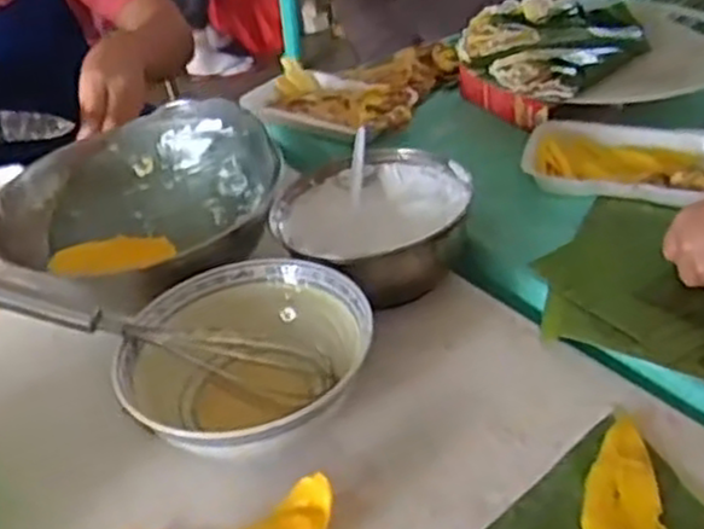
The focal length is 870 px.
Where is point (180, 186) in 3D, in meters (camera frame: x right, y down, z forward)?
(-0.159, -0.073, 0.821)

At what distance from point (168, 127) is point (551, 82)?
373mm

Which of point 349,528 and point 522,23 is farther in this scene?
point 522,23

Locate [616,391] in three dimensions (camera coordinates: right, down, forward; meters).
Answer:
(0.179, 0.086, 0.591)

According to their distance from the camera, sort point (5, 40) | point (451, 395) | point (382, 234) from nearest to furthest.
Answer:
1. point (451, 395)
2. point (382, 234)
3. point (5, 40)

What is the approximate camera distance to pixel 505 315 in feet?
2.226

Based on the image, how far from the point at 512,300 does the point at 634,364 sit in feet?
0.411

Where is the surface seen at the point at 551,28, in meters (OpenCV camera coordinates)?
(0.232, -0.274, 0.987)

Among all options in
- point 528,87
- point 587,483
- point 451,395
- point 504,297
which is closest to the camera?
point 587,483

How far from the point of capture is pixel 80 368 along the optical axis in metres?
0.644

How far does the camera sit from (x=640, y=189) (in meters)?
0.739

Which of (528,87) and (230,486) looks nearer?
(230,486)

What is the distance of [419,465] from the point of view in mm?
581

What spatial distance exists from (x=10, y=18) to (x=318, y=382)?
789mm

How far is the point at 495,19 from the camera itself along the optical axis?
1.008 m

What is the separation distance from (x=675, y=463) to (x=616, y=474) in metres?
0.041

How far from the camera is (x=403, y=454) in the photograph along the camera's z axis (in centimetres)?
58.9

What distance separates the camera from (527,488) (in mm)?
550

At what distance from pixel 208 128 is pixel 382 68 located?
0.282 meters

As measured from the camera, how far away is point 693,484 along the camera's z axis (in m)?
0.521

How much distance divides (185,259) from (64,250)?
5.81 inches

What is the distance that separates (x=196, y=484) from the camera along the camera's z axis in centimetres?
58.9

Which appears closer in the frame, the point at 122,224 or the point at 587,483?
the point at 587,483
